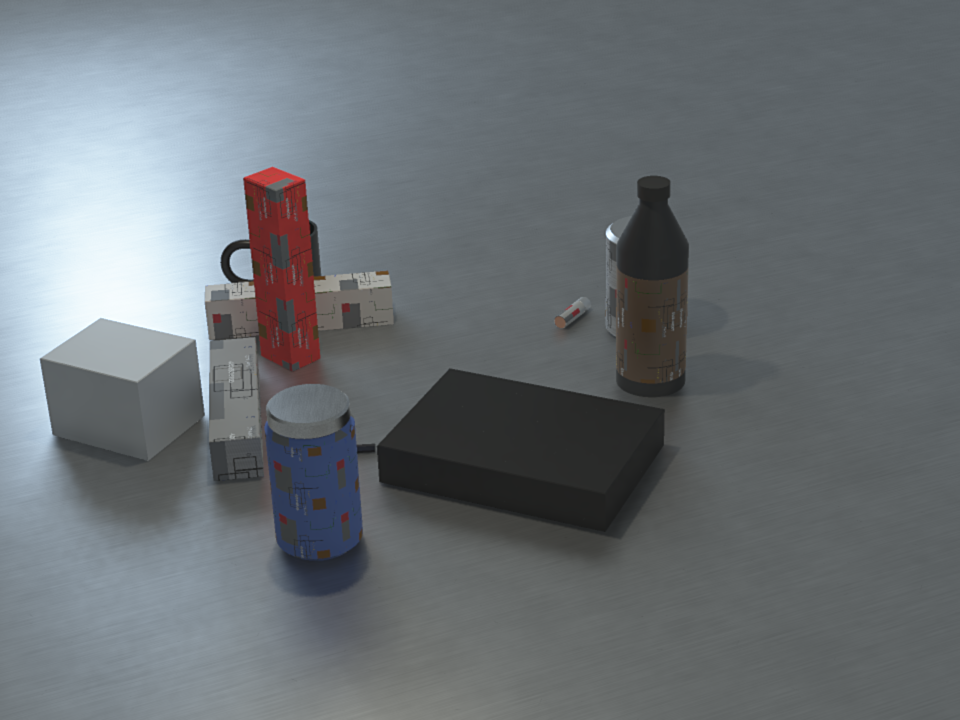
Q: the bottle @ 652,296 how wide
In feet, please. Leave out the unit.
A: 0.2
Q: Compute the real length of the bottle @ 652,296. In feet, please. Leave out the unit.
A: 0.7
Q: Verify: width of the jar @ 313,472 > 0.099 ft? Yes or no?
A: yes
Q: Actual length of the jar @ 313,472, please. In feet, please. Leave out the unit.
A: 0.5
